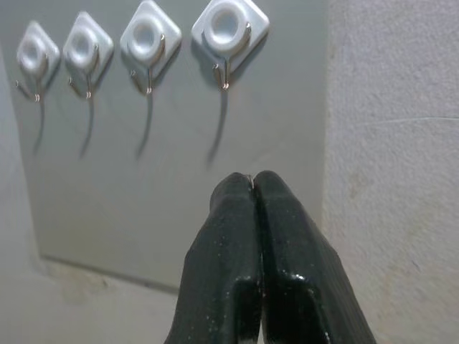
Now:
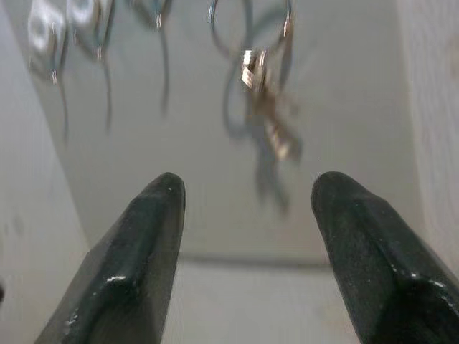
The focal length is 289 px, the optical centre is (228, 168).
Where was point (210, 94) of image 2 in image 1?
[183, 157]
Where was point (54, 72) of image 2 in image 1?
[37, 94]
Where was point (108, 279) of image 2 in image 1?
on the gripper
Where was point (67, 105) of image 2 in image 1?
[44, 124]
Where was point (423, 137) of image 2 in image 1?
[329, 231]
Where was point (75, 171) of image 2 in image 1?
[41, 183]
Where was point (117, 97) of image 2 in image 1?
[99, 133]
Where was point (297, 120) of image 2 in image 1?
hidden
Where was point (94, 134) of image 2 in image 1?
[68, 156]
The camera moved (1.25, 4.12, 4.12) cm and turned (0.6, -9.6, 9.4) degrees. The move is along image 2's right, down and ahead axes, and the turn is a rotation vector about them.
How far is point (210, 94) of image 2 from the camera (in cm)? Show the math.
Match in image 1: (183, 157)
Lens distortion: small
Corrected for the turn = (183, 157) rotated by (-0.6, 9.6, -9.4) degrees = (231, 164)
Shift in y = 164 - 94 = 70 px
Pixels from centre = 164 - 168 = -4 px
Depth = (focal length * move down - pixels from centre * move ahead) / shift = (289 * 4.12 - (-4) * 4.12) / 70 = (1190.68 - (-16.48)) / 70 = 1207.16 / 70 = 17.2 cm
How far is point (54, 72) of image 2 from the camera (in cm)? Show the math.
Match in image 1: (37, 94)
Lens distortion: small
Corrected for the turn = (37, 94) rotated by (-0.6, 9.6, -9.4) degrees = (92, 129)
Shift in y = 129 - 72 = 57 px
Pixels from centre = 129 - 168 = -39 px
Depth = (focal length * move down - pixels from centre * move ahead) / shift = (289 * 4.12 - (-39) * 4.12) / 57 = (1190.68 - (-160.68)) / 57 = 1351.36 / 57 = 23.7 cm
